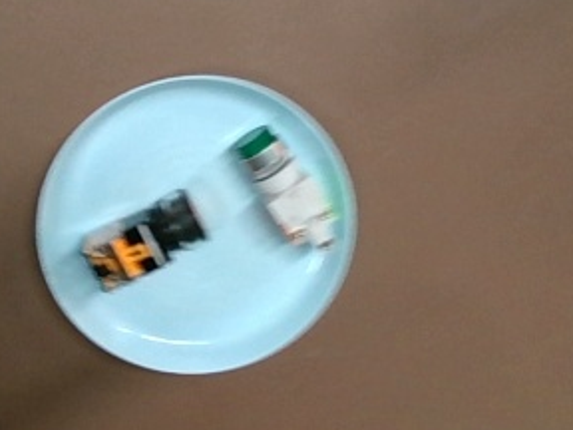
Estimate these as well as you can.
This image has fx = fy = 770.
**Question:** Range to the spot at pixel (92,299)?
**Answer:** 18.3 inches

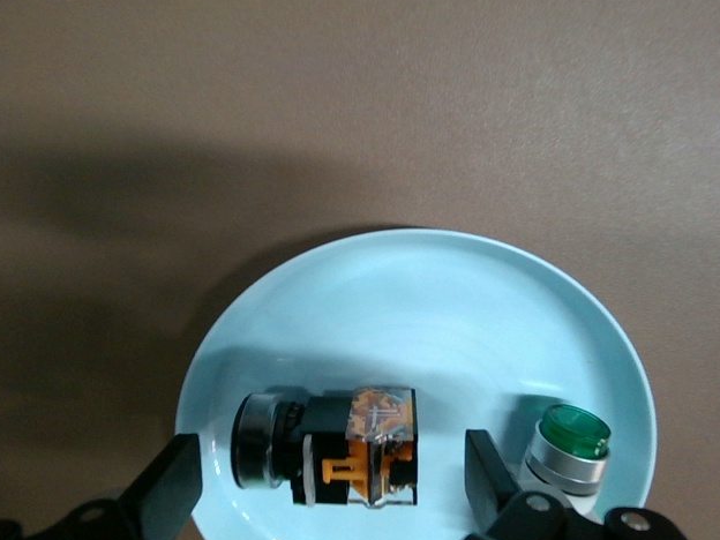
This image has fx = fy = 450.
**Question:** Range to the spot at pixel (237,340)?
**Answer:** 6.8 inches

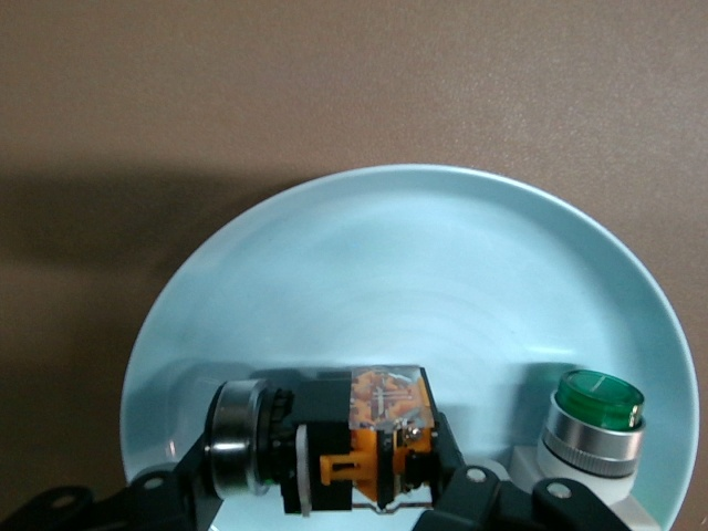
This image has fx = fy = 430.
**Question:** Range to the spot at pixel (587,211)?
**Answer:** 5.4 inches

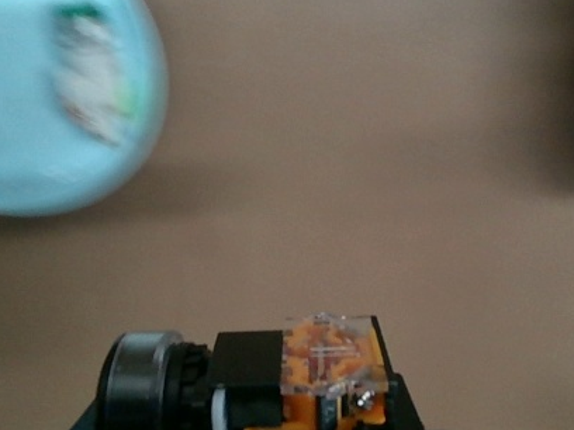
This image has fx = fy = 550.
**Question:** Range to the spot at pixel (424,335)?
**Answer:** 18.7 inches

